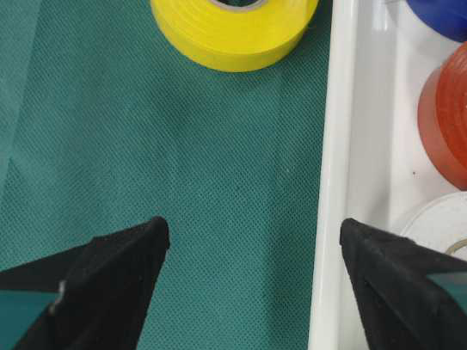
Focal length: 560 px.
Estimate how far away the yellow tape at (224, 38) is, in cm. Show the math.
True size ≈ 5.8 cm
Opposite edges: (165, 35), (301, 35)
Apparent size = 301 - 165 = 136 px
Distance from the camera = focal length × true size / apparent size = 560 × 5.8 / 136 = 23.9 cm
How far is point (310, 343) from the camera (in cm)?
19.5
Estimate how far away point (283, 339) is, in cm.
23.5
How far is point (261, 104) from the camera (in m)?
0.251
